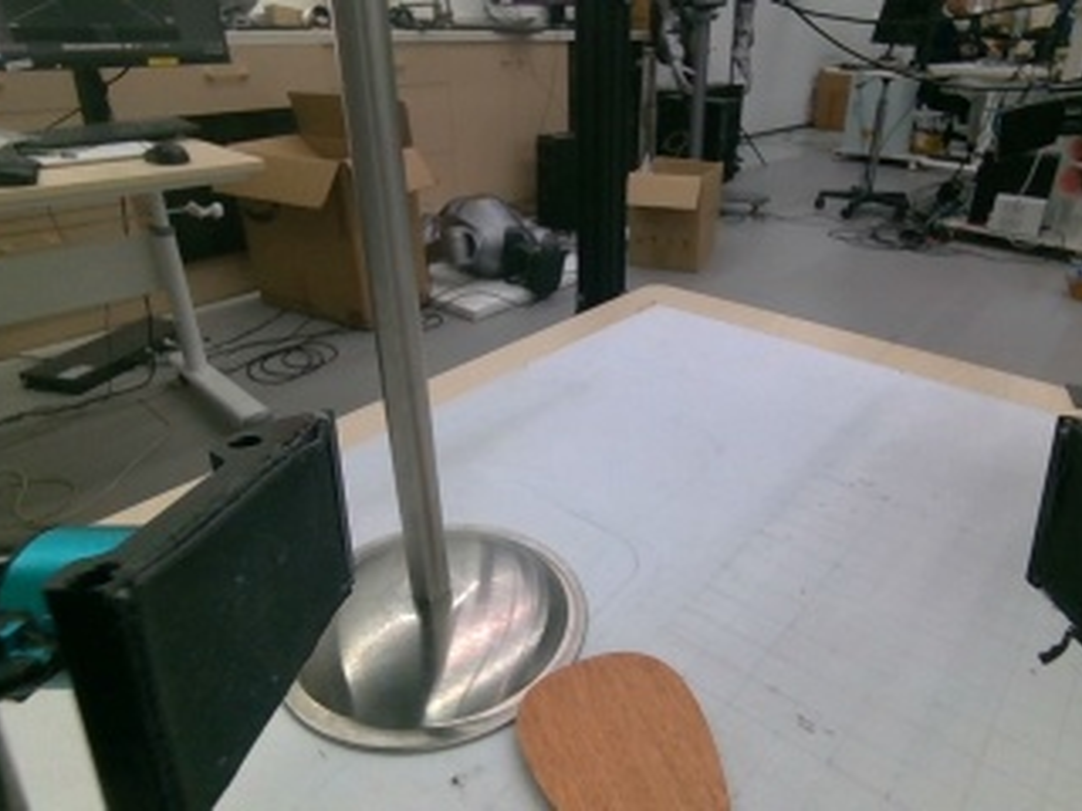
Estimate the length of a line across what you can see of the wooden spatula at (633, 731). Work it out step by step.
Real size ≈ 7.7 cm
Edges: (519, 731), (708, 731)
Size in pixels = 708 - 519 = 189 px
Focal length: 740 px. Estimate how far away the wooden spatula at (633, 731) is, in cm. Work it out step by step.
Depth = focal length × real size / size in pixels = 740 × 7.7 / 189 = 30.1 cm
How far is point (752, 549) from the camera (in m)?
0.416
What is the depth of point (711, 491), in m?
0.466
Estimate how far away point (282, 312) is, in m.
2.523
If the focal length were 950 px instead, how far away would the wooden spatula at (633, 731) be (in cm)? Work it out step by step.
Depth = focal length × real size / size in pixels = 950 × 7.7 / 189 = 38.7 cm
